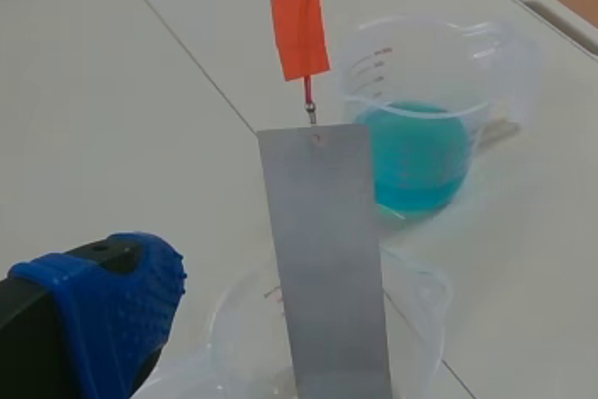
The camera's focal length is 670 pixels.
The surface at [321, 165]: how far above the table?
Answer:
Its height is 6.0 inches.
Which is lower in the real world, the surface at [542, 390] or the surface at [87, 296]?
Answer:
The surface at [542, 390] is lower.
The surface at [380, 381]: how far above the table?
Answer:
It's 2.9 inches up.
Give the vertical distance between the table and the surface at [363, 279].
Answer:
It's 4.4 inches up.
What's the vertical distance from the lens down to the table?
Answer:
It's 12.8 inches up.
